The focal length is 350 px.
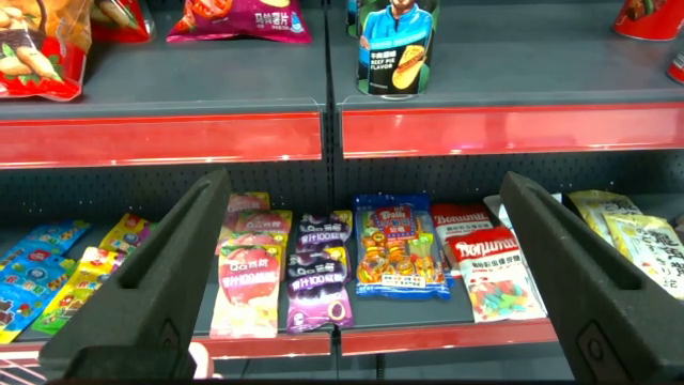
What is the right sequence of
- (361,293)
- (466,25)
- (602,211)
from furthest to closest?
(602,211) → (361,293) → (466,25)

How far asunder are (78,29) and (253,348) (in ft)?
1.62

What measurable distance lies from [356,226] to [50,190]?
2.167 feet

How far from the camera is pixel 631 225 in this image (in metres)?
0.71

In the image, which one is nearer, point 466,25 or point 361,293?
point 466,25

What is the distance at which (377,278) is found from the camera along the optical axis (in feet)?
2.00

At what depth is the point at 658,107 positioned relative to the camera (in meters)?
0.30

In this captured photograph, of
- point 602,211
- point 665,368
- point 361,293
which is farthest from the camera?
point 602,211

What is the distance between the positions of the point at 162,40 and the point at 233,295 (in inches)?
15.97

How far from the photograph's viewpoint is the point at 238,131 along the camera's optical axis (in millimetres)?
288

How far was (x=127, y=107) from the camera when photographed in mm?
288

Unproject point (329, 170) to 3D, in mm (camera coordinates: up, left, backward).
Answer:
(63, 27, -712)

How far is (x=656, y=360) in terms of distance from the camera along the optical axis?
6.4 centimetres

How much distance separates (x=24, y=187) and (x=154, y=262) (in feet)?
2.96

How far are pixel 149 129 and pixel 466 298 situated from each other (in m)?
0.56

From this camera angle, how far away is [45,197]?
2.438 feet

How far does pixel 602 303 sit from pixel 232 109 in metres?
0.27

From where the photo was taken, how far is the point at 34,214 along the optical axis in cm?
77.2

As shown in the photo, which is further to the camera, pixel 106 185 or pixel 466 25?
pixel 106 185

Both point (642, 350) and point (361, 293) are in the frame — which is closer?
point (642, 350)

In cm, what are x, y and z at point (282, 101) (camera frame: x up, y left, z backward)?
(8.4, 5.1, -28.9)

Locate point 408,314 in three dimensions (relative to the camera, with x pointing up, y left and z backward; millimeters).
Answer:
(-195, -113, -594)

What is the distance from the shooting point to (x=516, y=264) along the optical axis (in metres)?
0.62
